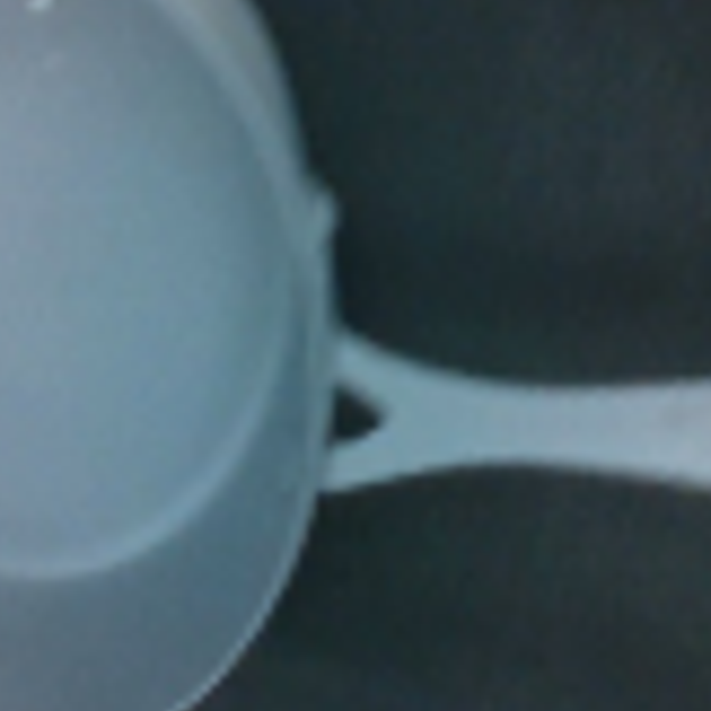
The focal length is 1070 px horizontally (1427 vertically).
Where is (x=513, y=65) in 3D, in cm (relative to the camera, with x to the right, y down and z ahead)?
(2.9, -4.0, 20.1)

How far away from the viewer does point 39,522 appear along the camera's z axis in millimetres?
216

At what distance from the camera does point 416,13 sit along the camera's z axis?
0.644ft

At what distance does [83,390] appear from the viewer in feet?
0.684

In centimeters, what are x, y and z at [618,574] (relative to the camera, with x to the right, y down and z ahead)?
(5.5, 3.5, 23.1)

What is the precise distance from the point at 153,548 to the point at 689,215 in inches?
4.61

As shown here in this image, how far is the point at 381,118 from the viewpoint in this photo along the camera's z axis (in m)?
0.201

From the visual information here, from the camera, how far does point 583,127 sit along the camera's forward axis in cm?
20.6

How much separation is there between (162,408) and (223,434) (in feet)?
0.042

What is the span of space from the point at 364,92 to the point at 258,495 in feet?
0.201

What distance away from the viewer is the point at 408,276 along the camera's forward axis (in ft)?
0.696

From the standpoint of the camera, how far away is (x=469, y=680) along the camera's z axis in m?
0.238

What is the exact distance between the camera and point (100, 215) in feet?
0.644

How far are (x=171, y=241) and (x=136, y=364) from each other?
0.021 m

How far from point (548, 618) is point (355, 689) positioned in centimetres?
4.3

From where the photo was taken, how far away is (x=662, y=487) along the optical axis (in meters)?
0.224

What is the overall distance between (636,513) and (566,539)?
0.015 metres

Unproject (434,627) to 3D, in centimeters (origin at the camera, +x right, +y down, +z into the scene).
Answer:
(1.7, 4.4, 23.4)
